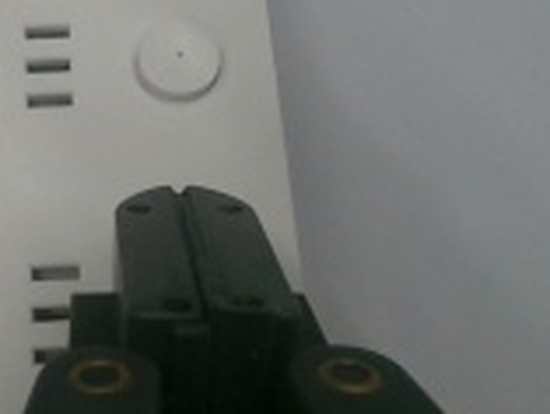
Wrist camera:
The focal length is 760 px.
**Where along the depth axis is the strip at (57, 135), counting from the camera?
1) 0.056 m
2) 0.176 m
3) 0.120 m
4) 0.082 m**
3) 0.120 m

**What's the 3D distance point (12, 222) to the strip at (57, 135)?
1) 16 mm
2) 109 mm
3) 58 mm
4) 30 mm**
1) 16 mm

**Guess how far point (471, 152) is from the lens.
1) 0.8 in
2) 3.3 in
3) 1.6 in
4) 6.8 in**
4) 6.8 in

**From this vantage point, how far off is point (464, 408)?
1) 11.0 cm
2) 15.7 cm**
2) 15.7 cm

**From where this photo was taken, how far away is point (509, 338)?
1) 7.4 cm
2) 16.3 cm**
2) 16.3 cm

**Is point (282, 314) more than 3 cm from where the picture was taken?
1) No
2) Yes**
2) Yes

